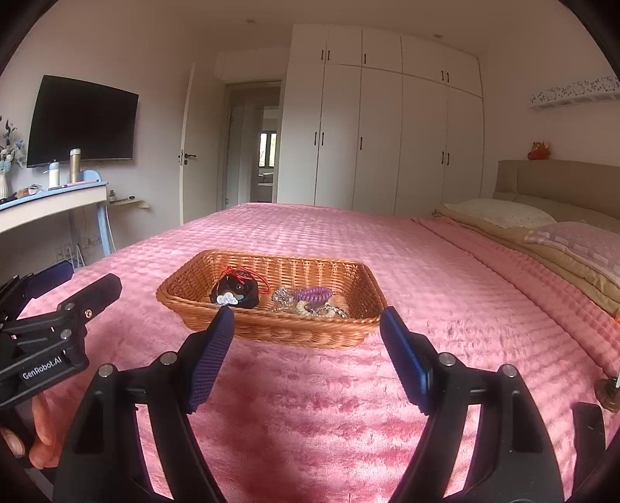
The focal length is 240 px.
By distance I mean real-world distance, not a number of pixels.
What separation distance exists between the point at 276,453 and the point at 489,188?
8.542 feet

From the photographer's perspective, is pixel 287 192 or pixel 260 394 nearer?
pixel 260 394

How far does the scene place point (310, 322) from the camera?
237mm

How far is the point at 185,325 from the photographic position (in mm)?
286

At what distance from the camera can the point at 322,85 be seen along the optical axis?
6.104 feet

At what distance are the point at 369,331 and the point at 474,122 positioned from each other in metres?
2.651

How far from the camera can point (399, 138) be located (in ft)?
6.372

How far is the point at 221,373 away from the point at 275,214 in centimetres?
99.8

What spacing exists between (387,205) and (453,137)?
3.369 feet

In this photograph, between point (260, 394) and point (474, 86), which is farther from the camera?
point (474, 86)

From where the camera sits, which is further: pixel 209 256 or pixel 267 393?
pixel 209 256

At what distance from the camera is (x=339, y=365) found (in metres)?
0.253

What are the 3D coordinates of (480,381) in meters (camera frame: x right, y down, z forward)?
(0.063, 0.048, 0.061)

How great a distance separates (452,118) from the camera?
1.792 m

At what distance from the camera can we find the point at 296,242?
2.342 feet

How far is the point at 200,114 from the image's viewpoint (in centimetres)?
209.0

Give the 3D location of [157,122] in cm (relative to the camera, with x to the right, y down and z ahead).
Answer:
(-135.3, -115.4, 157.5)

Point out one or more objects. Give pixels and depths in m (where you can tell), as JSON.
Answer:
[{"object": "silver hair clip", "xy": [228, 298], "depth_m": 0.295}, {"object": "brown wicker basket", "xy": [271, 333], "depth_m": 0.270}, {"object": "purple coil hair tie", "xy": [312, 295]}]
